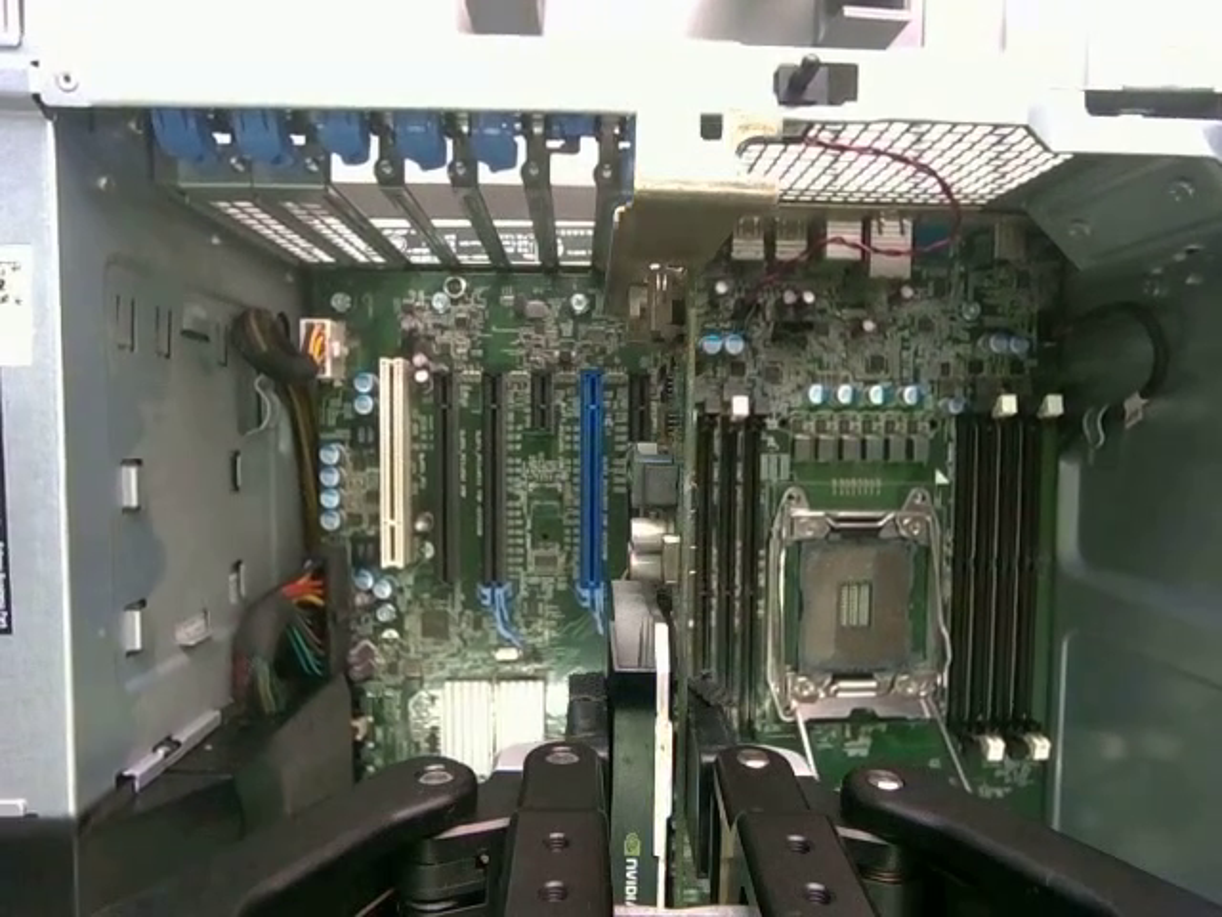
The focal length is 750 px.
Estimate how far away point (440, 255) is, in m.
0.293
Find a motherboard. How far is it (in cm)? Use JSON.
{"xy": [795, 447], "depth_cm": 32.2}
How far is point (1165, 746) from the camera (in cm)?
27.0
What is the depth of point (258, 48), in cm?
16.4
